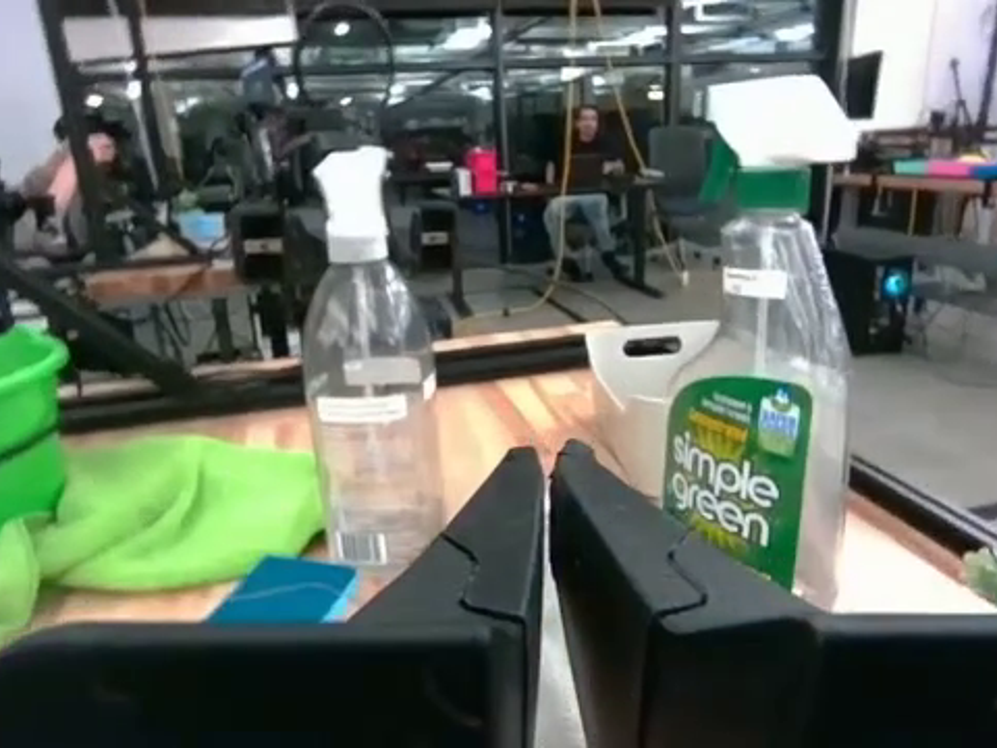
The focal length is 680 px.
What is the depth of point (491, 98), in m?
4.39
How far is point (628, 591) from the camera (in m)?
0.07
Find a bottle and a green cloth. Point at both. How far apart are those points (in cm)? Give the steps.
Bottle: pixel (368, 366), depth ≈ 37.7 cm
Green cloth: pixel (185, 505), depth ≈ 48.1 cm
Difference across the image ≈ 18.0 cm
Depth difference = 48.1 − 37.7 = 10.4 cm
Distance = √(difference across the image² + depth difference²) = √(18.0² + 10.4²) = 20.8 cm
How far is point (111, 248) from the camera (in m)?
1.74
